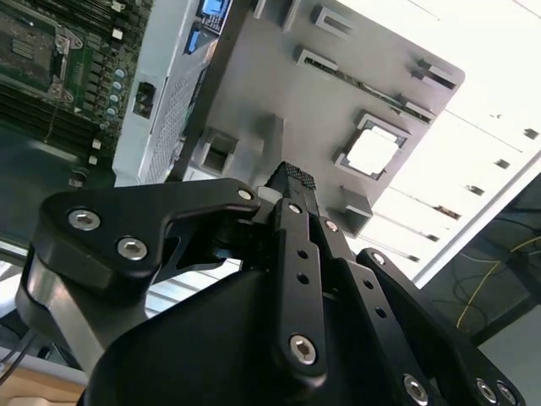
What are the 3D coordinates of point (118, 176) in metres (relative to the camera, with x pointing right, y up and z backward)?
(-0.100, 0.016, -0.222)

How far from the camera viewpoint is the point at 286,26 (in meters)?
0.272

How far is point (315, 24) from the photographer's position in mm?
284

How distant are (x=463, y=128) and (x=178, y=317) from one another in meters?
0.379

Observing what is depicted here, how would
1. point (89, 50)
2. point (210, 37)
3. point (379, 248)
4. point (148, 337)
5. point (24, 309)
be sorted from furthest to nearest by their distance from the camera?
point (379, 248) > point (89, 50) > point (210, 37) > point (24, 309) > point (148, 337)

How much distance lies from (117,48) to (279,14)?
0.153 m

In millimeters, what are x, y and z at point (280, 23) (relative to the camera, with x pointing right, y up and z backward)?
(10, 162, -304)

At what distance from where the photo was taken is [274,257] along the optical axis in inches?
3.69

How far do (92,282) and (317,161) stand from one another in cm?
32.5

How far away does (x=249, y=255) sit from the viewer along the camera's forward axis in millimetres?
115

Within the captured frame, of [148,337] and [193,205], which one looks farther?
[193,205]

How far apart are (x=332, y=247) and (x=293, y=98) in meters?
0.254

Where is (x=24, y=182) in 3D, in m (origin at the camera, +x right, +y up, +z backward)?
(-0.232, 0.017, -0.315)

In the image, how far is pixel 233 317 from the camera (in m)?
0.074

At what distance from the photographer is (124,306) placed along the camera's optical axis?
7.3 cm

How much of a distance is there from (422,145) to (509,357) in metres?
1.787

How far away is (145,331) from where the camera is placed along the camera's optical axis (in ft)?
0.203

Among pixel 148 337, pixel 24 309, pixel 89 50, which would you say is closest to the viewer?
pixel 148 337

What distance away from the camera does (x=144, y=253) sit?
74 mm

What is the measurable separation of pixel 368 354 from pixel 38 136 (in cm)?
40.9

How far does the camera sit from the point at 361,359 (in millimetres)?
77

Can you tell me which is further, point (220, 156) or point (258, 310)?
point (220, 156)
